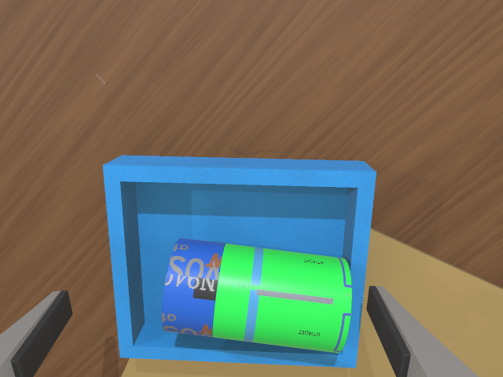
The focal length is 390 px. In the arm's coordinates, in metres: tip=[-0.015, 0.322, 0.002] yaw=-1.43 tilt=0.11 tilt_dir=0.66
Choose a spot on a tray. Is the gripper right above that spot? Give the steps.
Tray: pixel (229, 221)
Where the gripper would land: (227, 263)
Gap right in the image ≈ 0.000 m
Gap up in the image ≈ 0.017 m
Image right, in the arm's axes = (cos(yaw), sin(yaw)) = (cos(-1.43), sin(-1.43)) = (0.140, -0.990)
Image up, in the arm's axes = (-sin(yaw), cos(yaw)) = (0.990, 0.140)
Move = gap right * image right + gap up * image up = 0.000 * (0.140, -0.990) + 0.017 * (0.990, 0.140) = (0.017, 0.002) m
Goal = tip + move = (-0.015, 0.322) + (0.017, 0.002) = (0.002, 0.324) m
Length of the move = sqrt(0.017^2 + 0.002^2) = 0.017 m
Lined up (within 0.02 m)? 0.017 < 0.02, so yes
